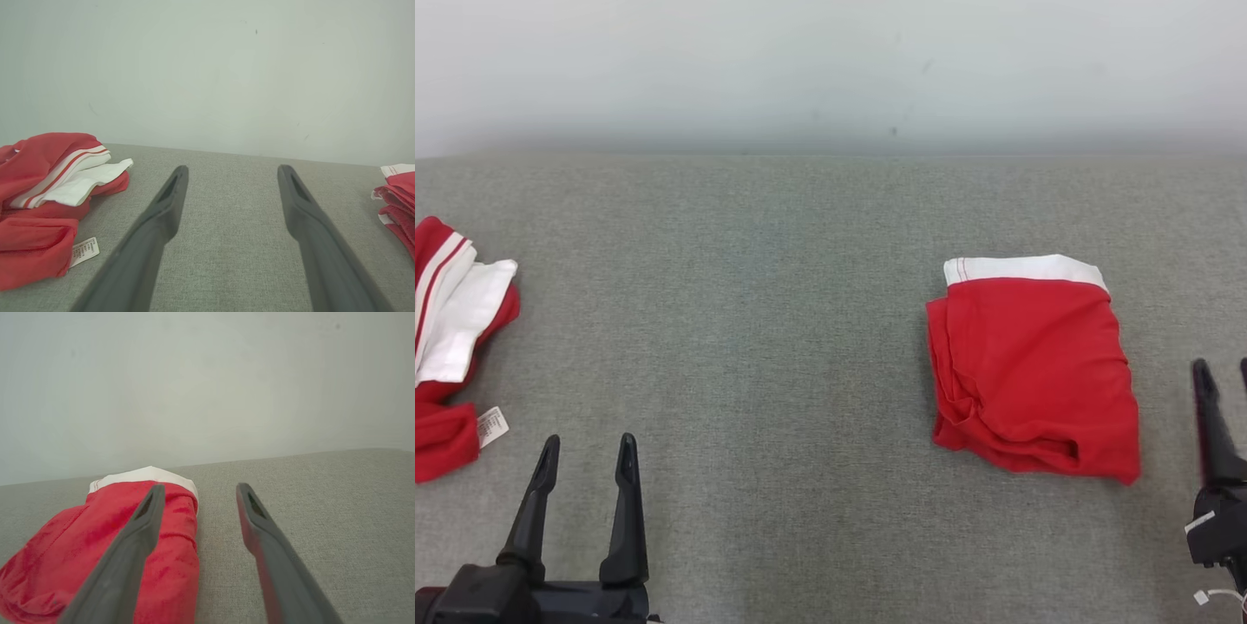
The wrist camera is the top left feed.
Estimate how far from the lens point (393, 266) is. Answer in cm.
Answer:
21.4cm
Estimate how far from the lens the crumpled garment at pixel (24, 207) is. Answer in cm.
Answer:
21.8cm
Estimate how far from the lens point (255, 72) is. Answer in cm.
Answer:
55.0cm
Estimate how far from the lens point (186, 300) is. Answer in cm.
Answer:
18.7cm
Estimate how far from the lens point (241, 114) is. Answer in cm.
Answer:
59.3cm
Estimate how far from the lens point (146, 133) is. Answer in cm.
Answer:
63.3cm
